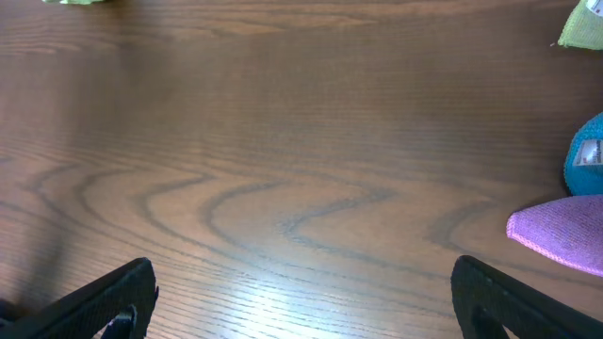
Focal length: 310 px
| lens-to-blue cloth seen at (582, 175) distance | 22.9 cm |
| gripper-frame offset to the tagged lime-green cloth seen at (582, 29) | right 22.5 cm; up 7.1 cm; forward 19.6 cm |
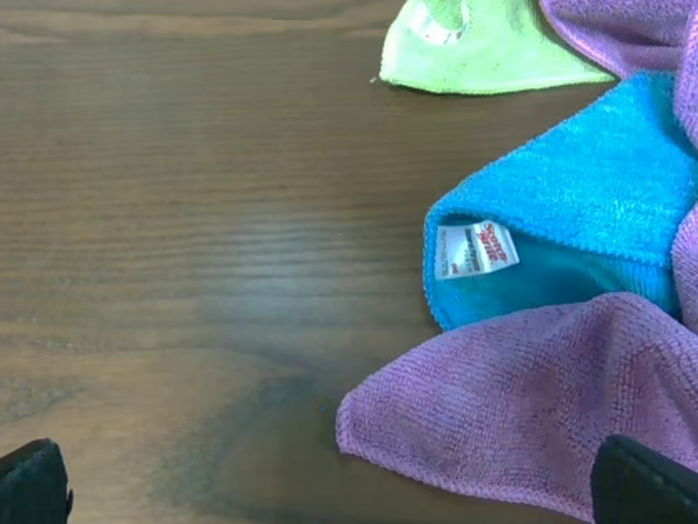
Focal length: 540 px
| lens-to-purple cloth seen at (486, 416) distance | 16.2 cm |
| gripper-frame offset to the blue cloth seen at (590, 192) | right 9.9 cm; up 1.8 cm; forward 12.3 cm |
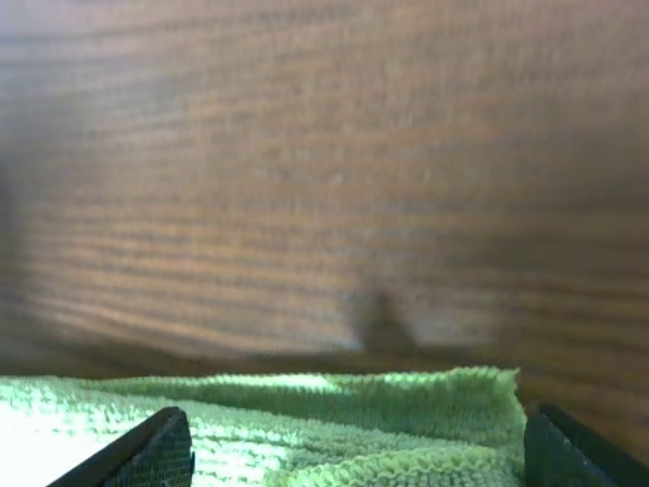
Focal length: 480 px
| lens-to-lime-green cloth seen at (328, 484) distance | 10.2 cm |
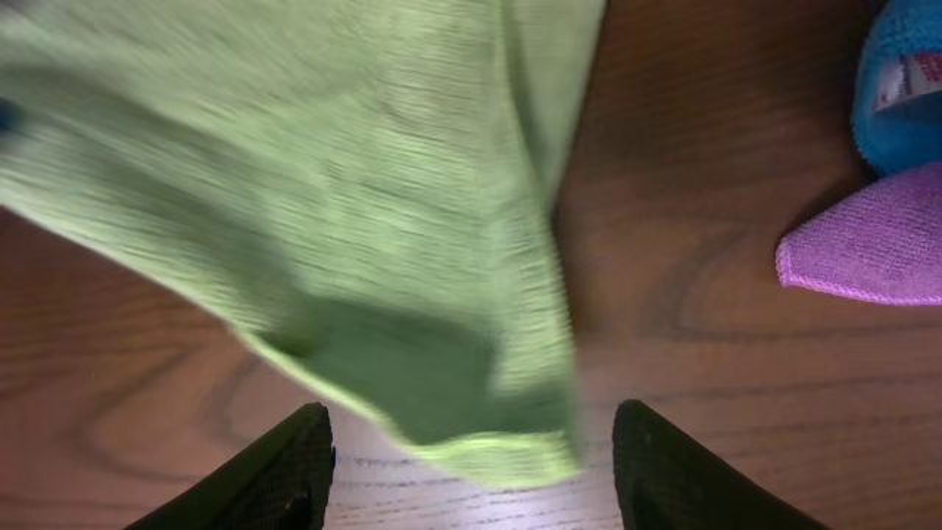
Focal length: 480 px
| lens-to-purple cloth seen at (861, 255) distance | 18.0 cm |
